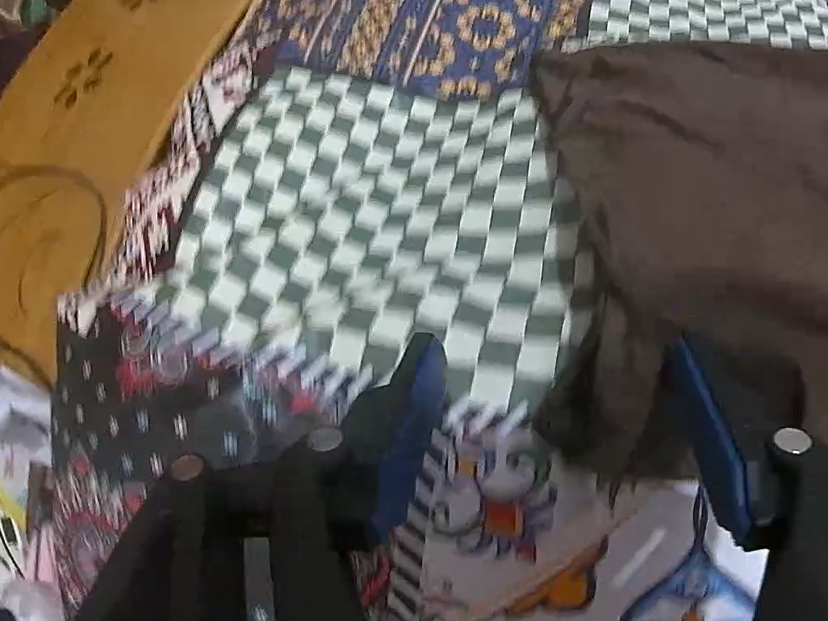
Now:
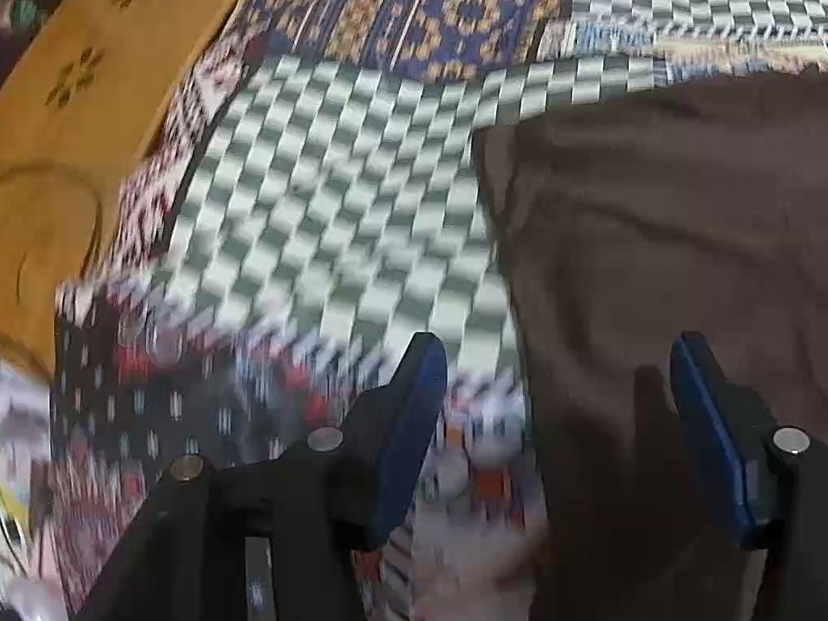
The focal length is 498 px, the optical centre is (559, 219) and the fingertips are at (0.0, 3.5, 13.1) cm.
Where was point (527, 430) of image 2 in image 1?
[540, 462]
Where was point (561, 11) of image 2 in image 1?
[577, 30]
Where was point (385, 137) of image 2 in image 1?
[397, 155]
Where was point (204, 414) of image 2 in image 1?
[209, 436]
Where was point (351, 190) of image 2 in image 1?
[362, 209]
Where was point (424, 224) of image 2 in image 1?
[437, 248]
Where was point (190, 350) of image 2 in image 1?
[196, 368]
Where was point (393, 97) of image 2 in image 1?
[406, 113]
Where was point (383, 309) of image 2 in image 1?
[395, 336]
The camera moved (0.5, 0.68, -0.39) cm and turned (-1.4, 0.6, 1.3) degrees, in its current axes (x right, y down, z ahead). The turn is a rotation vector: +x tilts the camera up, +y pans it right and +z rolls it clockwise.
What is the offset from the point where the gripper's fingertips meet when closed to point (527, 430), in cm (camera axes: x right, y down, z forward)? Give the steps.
Match in image 1: (540, 462)
Lens distortion: too large to triangulate
Depth ≈ 15.8 cm
Right of the camera ≈ -1.1 cm
Down from the camera ≈ 7.2 cm
From the fingertips = (right, down, depth) - fingertips = (-1.1, 7.2, 15.8) - (0.0, 3.5, 13.1) = (-1.1, 3.7, 2.7) cm
If I closed now, would that point be between the fingertips? no
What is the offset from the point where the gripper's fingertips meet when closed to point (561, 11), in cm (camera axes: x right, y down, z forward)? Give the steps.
Match in image 1: (577, 30)
Lens distortion: small
Without the rotation = (577, 30) rotated by (1.4, -0.6, -1.3) degrees = (567, 16)
Parallax in x = 567 - 561 = 6 px, too small to triangulate
Depth ≈ 32.7 cm
Right of the camera ≈ 0.1 cm
Down from the camera ≈ -14.5 cm
From the fingertips = (right, down, depth) - fingertips = (0.1, -14.5, 32.7) - (0.0, 3.5, 13.1) = (0.1, -18.0, 19.6) cm
If I closed now, would that point be between the fingertips? no
